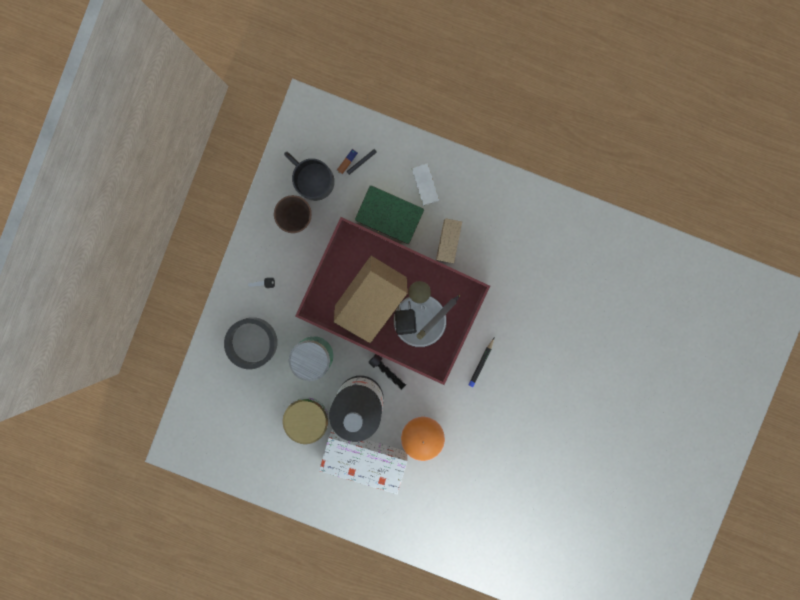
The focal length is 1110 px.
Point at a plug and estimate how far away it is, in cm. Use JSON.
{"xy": [405, 321], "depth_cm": 202.1}
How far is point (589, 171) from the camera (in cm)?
285.1
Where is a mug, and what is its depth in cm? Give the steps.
Position in the image: (311, 178)
Edge pixels: (302, 195), (312, 158)
Apparent size = √((312 - 302)² + (195 - 158)²) = 38 px
Physical size ≈ 7.3 cm
Depth = focal length × physical size / apparent size = 1110 × 7.3 / 38 = 213.2 cm
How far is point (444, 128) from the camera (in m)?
2.848
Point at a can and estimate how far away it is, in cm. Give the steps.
Position in the image: (311, 358)
Edge pixels: (295, 375), (327, 342)
Apparent size = √((327 - 295)² + (375 - 342)²) = 46 px
Physical size ≈ 8.2 cm
Depth = focal length × physical size / apparent size = 1110 × 8.2 / 46 = 197.9 cm
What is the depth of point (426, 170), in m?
2.062
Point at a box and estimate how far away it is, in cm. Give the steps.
Position in the image: (370, 299)
Edge pixels: (348, 330), (392, 269)
Apparent size = √((392 - 348)² + (330 - 269)²) = 75 px
Physical size ≈ 13.8 cm
Depth = focal length × physical size / apparent size = 1110 × 13.8 / 75 = 204.2 cm
